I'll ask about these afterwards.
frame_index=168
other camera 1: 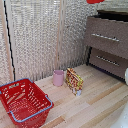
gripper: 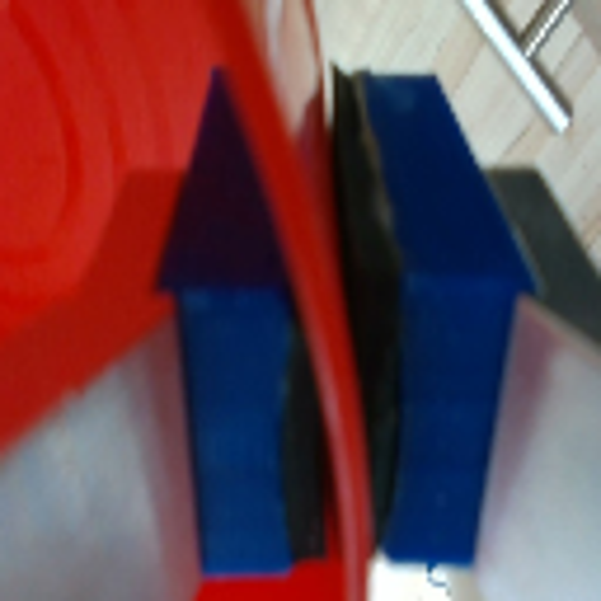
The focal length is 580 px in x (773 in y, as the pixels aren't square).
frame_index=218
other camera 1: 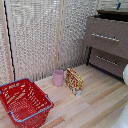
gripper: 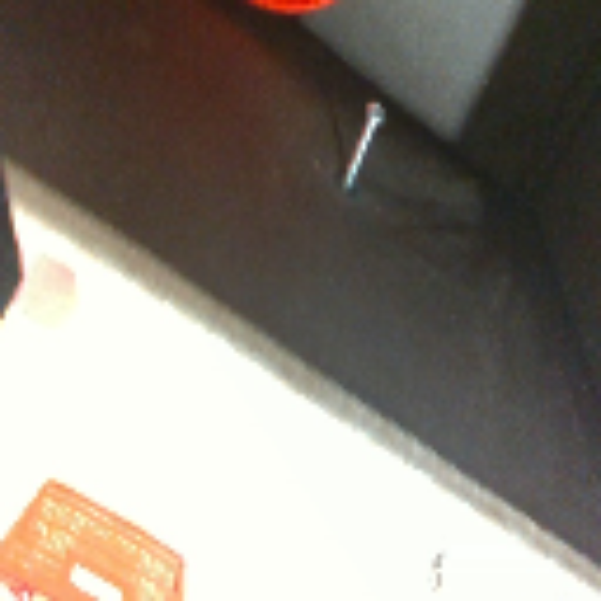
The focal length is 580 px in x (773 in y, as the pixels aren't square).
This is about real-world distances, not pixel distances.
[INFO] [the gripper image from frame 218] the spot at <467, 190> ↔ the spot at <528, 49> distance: 0.06 m.
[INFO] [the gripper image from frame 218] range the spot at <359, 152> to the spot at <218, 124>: 0.05 m.
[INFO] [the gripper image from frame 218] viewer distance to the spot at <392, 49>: 0.29 m.
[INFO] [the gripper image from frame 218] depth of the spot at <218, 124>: 0.20 m.
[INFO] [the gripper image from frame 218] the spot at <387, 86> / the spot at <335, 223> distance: 0.12 m.
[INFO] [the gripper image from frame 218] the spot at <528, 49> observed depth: 0.29 m.
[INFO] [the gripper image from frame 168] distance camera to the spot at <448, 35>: 0.54 m.
